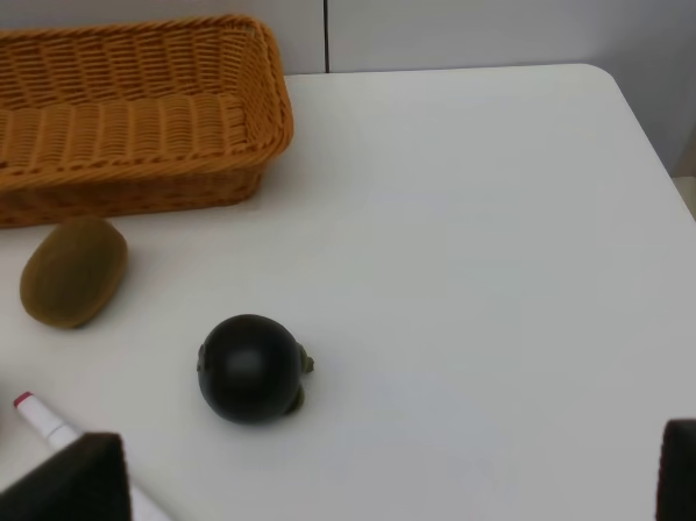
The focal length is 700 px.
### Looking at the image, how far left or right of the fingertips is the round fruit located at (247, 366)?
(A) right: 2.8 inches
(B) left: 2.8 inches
B

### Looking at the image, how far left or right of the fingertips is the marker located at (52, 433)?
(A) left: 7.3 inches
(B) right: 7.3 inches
A

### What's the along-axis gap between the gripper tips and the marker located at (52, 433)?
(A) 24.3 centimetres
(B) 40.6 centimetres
A

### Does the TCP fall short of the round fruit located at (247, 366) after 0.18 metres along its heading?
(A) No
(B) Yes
B

